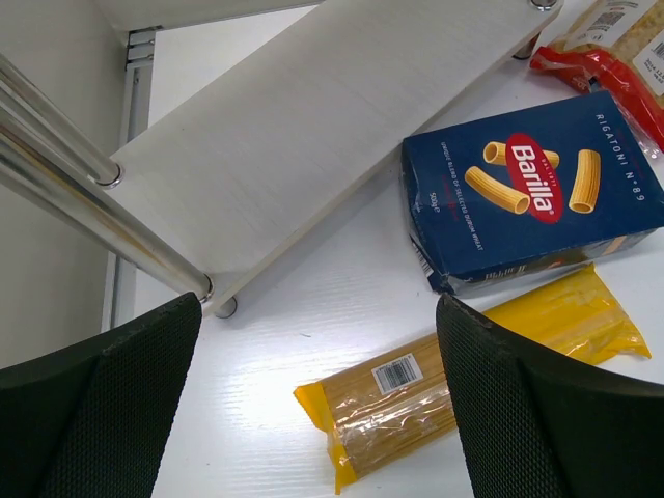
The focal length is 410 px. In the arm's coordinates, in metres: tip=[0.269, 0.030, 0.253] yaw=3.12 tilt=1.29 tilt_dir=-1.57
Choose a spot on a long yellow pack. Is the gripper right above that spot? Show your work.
Long yellow pack: at (384, 407)
Where the gripper would land: (349, 374)
Gap right in the picture ≈ 0.030 m
Gap up in the picture ≈ -0.028 m
Picture right, in the arm's axes = (cos(yaw), sin(yaw)) = (cos(3.12), sin(3.12)) = (-1.000, 0.022)
Picture up, in the arm's axes = (-sin(yaw), cos(yaw)) = (-0.022, -1.000)
Move = gap right * picture right + gap up * picture up = 0.030 * (-1.000, 0.022) + (-0.028) * (-0.022, -1.000) = (-0.029, 0.029) m
New position = tip + move = (0.269, 0.030) + (-0.029, 0.029) = (0.240, 0.059) m
Length of the move = sqrt((-0.029)^2 + 0.029^2) = 0.041 m
Lined up (within 0.02 m)? 0.041 >= 0.02, so no
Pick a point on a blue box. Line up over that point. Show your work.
Blue box: at (471, 241)
Where the gripper would land: (349, 374)
Gap right in the picture ≈ 0.107 m
Gap up in the picture ≈ 0.100 m
Picture right, in the arm's axes = (cos(yaw), sin(yaw)) = (cos(3.12), sin(3.12)) = (-1.000, 0.022)
Picture up, in the arm's axes = (-sin(yaw), cos(yaw)) = (-0.022, -1.000)
Move = gap right * picture right + gap up * picture up = 0.107 * (-1.000, 0.022) + 0.100 * (-0.022, -1.000) = (-0.109, -0.098) m
New position = tip + move = (0.269, 0.030) + (-0.109, -0.098) = (0.160, -0.068) m
Length of the move = sqrt((-0.109)^2 + (-0.098)^2) = 0.147 m
Lined up before moving (within 0.02 m)? 0.147 >= 0.02, so no
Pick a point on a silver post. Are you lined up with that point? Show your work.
Silver post: at (22, 98)
Where the gripper would land: (349, 374)
Gap right in the picture ≈ -0.219 m
Gap up in the picture ≈ 0.167 m
Picture right, in the arm's axes = (cos(yaw), sin(yaw)) = (cos(3.12), sin(3.12)) = (-1.000, 0.022)
Picture up, in the arm's axes = (-sin(yaw), cos(yaw)) = (-0.022, -1.000)
Move = gap right * picture right + gap up * picture up = -0.219 * (-1.000, 0.022) + 0.167 * (-0.022, -1.000) = (0.215, -0.172) m
New position = tip + move = (0.269, 0.030) + (0.215, -0.172) = (0.484, -0.142) m
Length of the move = sqrt(0.215^2 + (-0.172)^2) = 0.275 m
Lined up (within 0.02 m)? 0.275 >= 0.02, so no
